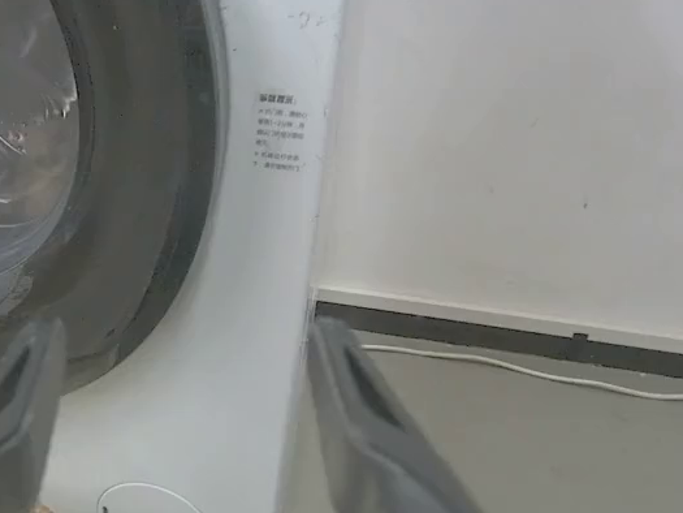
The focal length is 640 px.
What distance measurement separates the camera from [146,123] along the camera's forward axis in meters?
0.352

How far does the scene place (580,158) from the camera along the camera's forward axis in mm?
956

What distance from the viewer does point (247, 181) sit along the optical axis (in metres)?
0.413

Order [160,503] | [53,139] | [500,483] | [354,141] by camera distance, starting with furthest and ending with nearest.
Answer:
[354,141], [500,483], [160,503], [53,139]

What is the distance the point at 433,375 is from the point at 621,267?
29.6 cm

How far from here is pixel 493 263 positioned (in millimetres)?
1025

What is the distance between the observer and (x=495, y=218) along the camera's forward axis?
3.268ft

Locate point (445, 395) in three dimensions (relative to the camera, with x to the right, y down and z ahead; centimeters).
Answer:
(14.5, 20.1, 97.3)

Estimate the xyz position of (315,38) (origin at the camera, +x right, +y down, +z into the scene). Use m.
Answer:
(-0.016, -0.123, 0.376)

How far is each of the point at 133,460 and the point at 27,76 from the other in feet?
1.089

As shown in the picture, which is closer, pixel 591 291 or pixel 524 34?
pixel 524 34

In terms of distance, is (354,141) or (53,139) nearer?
(53,139)

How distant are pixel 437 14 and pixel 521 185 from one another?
259mm

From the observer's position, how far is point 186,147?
35.0 centimetres

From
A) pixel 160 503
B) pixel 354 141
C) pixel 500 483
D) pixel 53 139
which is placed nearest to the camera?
pixel 53 139

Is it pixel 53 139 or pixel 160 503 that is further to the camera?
pixel 160 503

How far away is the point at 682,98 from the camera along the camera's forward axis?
92.3cm

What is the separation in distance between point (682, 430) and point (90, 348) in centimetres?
85.9

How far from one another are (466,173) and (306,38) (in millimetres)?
622

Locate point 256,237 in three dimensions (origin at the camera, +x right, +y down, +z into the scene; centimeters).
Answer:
(-5.6, -1.3, 42.8)

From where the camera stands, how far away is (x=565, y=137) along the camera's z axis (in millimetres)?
944

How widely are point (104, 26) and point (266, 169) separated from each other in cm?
12.9

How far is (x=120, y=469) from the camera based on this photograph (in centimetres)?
53.5
